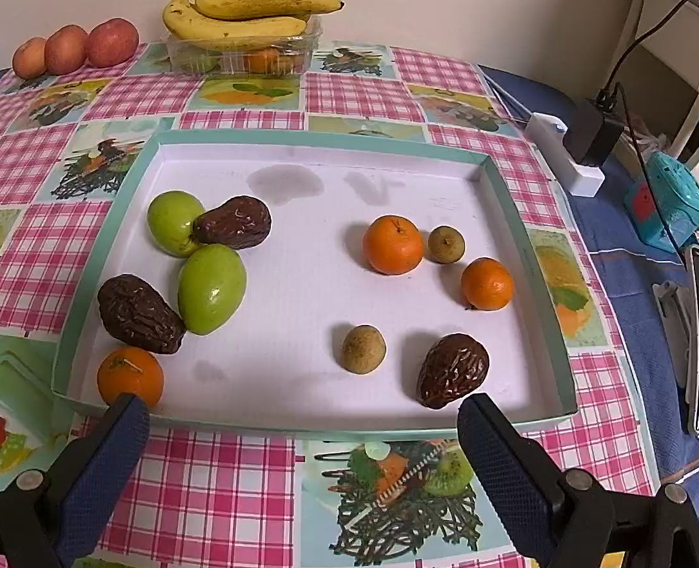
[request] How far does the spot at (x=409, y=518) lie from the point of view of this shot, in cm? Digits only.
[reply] 17.6
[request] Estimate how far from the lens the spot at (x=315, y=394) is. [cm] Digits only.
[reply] 21.0
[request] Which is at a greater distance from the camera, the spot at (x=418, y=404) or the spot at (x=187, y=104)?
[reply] spot at (x=187, y=104)
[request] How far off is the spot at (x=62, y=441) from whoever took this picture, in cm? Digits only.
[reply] 16.5
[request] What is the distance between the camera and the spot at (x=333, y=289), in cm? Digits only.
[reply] 25.2
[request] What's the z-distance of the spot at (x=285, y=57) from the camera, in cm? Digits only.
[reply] 39.4
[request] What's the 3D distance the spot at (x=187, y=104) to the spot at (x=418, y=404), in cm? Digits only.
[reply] 35.4
